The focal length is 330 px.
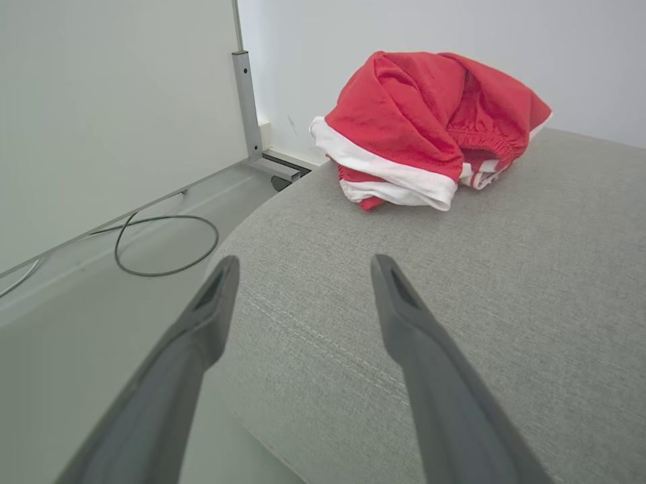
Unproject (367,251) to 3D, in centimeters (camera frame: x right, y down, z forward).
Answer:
(3.7, 0.8, 27.7)

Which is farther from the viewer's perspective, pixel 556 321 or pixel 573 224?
pixel 573 224

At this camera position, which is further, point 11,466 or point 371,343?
point 11,466

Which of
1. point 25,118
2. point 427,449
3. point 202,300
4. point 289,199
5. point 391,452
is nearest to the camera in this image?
point 427,449

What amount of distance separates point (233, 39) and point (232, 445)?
3.043ft

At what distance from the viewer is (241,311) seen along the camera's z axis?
10.64 inches

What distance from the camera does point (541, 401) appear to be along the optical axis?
0.187 m

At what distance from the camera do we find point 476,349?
0.694 feet

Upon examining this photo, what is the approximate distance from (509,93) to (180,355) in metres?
0.331

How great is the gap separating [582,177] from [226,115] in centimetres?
84.2

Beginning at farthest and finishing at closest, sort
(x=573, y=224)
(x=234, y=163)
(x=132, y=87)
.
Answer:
(x=234, y=163)
(x=132, y=87)
(x=573, y=224)

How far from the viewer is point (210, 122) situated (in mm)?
883

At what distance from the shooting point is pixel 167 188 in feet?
2.764

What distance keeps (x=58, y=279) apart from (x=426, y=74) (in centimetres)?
84.9

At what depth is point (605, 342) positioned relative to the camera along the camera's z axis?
205mm

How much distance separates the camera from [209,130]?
887 mm

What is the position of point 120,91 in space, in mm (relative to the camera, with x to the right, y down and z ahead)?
(-436, -326, 678)

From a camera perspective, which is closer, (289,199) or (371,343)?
(371,343)

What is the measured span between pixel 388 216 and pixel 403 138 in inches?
2.79

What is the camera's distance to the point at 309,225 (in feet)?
1.018

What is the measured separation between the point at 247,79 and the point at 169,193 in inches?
15.25

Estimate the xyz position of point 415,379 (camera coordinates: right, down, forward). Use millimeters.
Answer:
(21, 32, 74)

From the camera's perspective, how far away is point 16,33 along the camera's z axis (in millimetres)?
509
